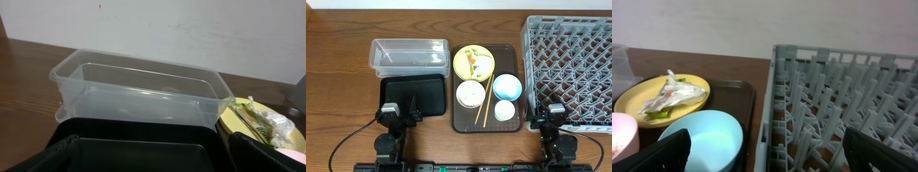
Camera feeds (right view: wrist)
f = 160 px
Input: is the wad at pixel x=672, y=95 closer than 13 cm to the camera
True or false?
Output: False.
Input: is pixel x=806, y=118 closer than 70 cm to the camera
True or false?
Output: True.
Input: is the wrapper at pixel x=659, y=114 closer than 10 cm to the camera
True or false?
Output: False.
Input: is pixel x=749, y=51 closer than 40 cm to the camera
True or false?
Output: False.
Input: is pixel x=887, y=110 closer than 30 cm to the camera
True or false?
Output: False.
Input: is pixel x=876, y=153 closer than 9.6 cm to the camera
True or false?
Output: True.
